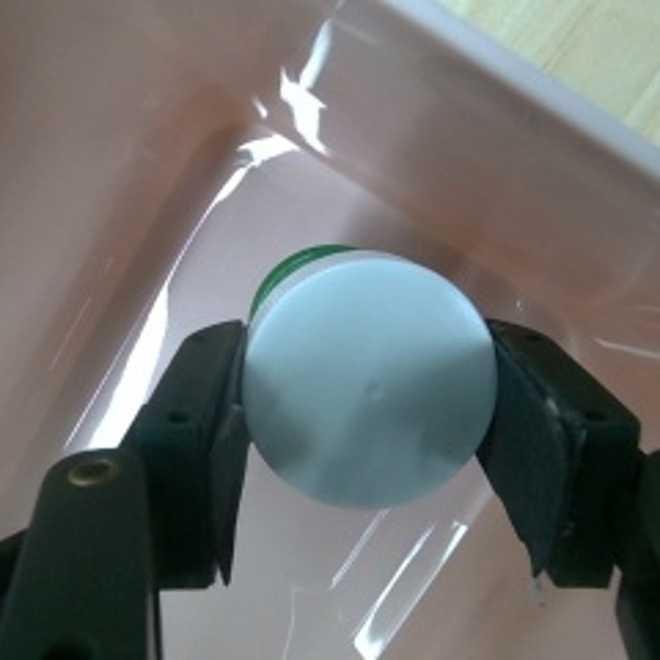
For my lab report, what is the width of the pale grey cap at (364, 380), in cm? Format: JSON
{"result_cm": 3.7}
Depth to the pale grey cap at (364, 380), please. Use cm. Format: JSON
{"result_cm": 8.3}
